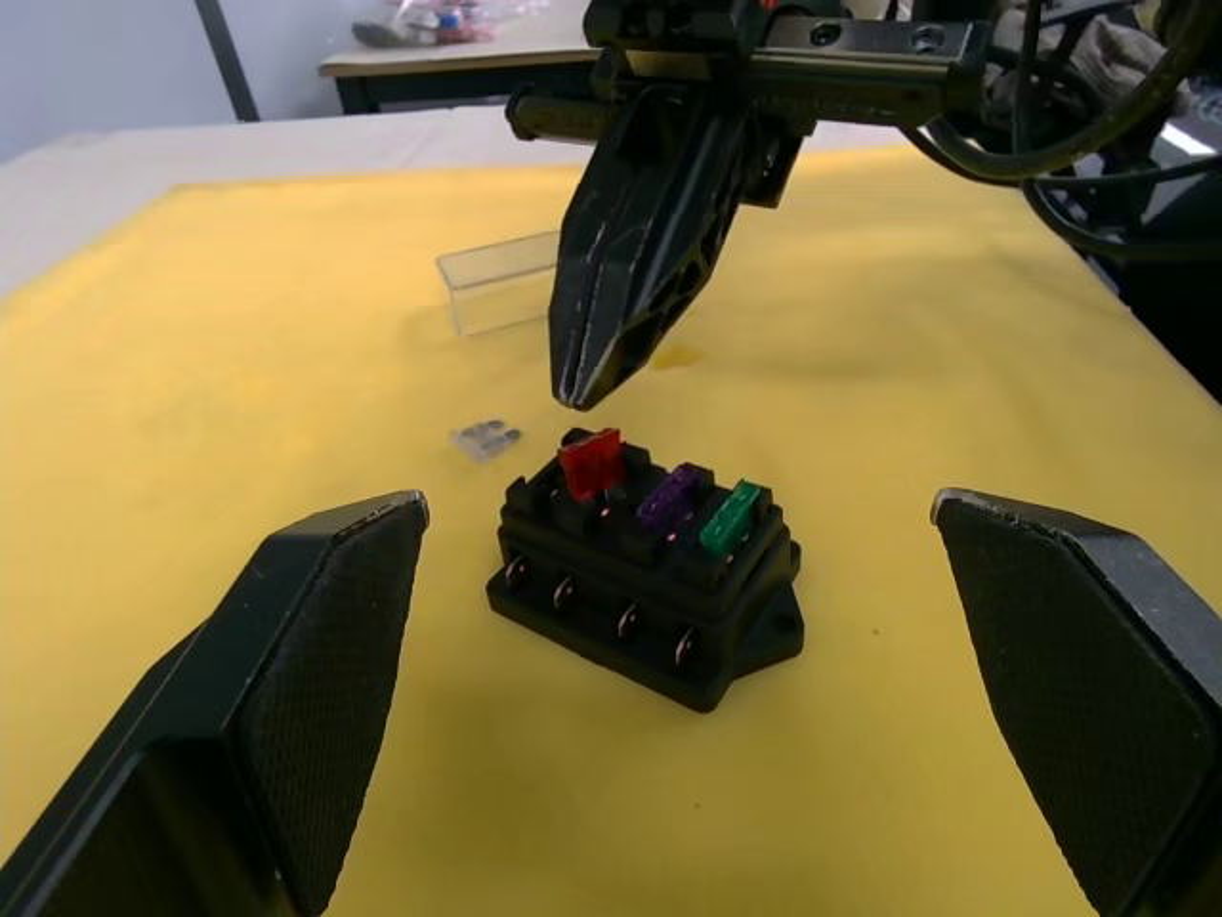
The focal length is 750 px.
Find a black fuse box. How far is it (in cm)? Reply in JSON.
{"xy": [684, 619], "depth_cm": 16.6}
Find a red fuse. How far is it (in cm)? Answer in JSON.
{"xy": [592, 463], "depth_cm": 17.8}
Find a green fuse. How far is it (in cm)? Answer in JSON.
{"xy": [728, 526], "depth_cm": 16.2}
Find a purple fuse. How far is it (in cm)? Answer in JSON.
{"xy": [669, 505], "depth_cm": 17.1}
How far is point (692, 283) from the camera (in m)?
0.164
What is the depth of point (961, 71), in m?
0.144
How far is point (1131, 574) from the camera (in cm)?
7.0
